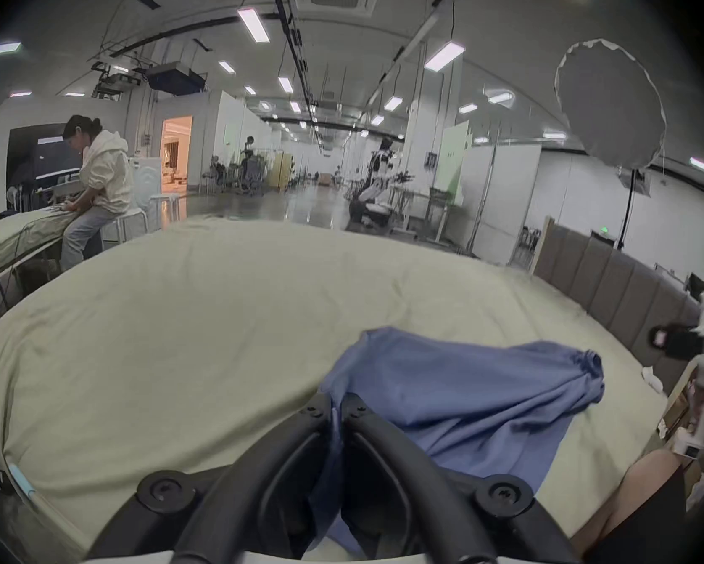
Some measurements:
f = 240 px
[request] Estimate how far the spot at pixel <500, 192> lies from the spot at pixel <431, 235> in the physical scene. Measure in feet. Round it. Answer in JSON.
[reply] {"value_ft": 5}
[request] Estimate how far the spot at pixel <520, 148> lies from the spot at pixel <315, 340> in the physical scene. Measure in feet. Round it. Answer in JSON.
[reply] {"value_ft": 12}
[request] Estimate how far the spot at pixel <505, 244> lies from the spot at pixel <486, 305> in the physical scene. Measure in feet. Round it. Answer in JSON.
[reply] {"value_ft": 9}
